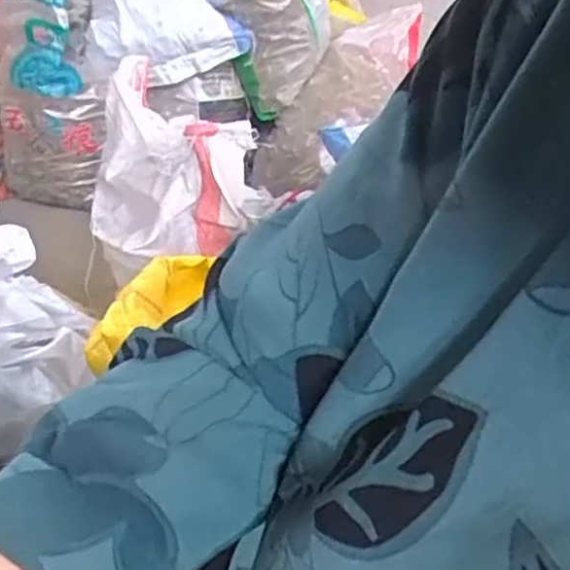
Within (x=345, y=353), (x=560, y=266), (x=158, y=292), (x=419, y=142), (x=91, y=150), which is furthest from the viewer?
(x=91, y=150)

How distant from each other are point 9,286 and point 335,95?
3.713ft

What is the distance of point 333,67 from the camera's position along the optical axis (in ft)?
5.716

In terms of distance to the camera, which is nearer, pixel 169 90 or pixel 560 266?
pixel 560 266

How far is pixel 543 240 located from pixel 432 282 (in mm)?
40

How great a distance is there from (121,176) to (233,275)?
0.711 metres

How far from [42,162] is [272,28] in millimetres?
624

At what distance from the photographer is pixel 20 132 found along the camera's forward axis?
1.595m

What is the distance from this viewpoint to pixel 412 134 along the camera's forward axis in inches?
10.35

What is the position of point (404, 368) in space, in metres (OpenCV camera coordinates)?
(0.044, 0.031, 0.269)

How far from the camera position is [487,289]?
0.240 m

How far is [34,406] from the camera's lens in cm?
75.6

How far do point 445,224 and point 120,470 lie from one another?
167 mm

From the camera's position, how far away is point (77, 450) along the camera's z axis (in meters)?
0.299

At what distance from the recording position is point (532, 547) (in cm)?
19.8

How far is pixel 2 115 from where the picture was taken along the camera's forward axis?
5.185ft

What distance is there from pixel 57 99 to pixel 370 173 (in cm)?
140.3

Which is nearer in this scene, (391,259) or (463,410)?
(463,410)

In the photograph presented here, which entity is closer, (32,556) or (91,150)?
(32,556)

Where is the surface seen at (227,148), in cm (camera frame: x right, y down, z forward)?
(-7.6, -17.9, 91.8)

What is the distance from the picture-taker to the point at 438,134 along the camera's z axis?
0.255 m

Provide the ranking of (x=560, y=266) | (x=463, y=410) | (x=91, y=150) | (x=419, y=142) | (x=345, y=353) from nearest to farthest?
1. (x=560, y=266)
2. (x=463, y=410)
3. (x=419, y=142)
4. (x=345, y=353)
5. (x=91, y=150)

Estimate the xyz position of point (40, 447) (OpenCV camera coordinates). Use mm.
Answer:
(-103, 68, 303)
